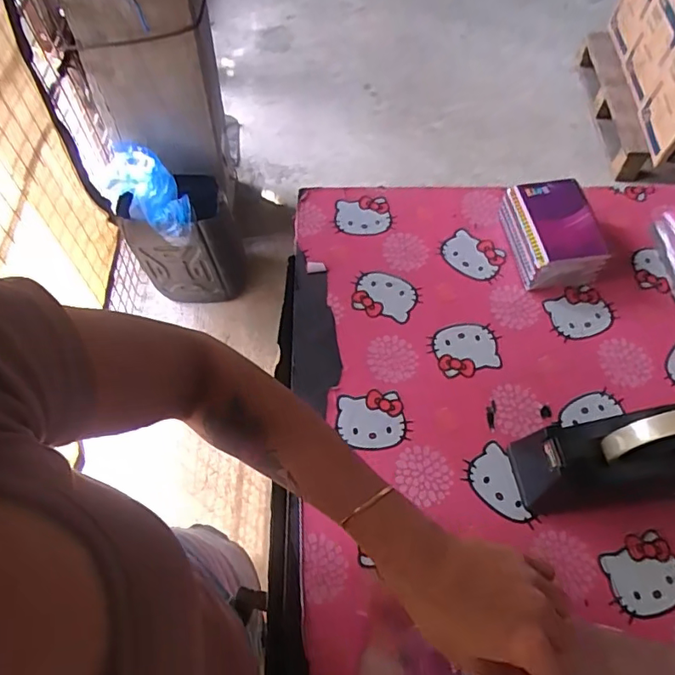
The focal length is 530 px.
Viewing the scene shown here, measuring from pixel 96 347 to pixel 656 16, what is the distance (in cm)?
276.6

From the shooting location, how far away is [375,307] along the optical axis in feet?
2.32

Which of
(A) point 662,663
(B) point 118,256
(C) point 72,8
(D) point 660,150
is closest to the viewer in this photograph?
(A) point 662,663

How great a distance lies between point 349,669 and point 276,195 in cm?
186.7

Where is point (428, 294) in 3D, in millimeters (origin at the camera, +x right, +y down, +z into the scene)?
(119, -54, 725)

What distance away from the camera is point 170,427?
1.45 metres

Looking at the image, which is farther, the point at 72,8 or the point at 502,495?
the point at 72,8

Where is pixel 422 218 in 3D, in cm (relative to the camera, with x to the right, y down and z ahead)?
(11.8, -16.7, 79.1)

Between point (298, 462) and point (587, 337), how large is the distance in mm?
473

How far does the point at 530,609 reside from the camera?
33.1 centimetres

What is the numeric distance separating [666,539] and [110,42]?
1492 mm

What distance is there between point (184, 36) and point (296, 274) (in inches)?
36.62

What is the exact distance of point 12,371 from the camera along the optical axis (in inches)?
9.18

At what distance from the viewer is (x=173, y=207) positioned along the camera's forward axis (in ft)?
4.75

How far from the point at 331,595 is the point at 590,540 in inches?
10.89

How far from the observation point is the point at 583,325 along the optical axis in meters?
0.71

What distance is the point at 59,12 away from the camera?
129.5cm

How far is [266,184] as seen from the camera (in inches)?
85.83

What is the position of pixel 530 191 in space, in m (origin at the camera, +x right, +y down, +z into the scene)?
(0.254, -0.190, 0.752)

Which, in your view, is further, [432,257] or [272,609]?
[432,257]

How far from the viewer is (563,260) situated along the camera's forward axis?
69.8 centimetres

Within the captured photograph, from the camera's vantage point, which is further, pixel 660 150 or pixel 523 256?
pixel 660 150

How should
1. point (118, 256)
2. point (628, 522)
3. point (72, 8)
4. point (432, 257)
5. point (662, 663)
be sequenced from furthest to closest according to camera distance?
point (118, 256) → point (72, 8) → point (432, 257) → point (628, 522) → point (662, 663)
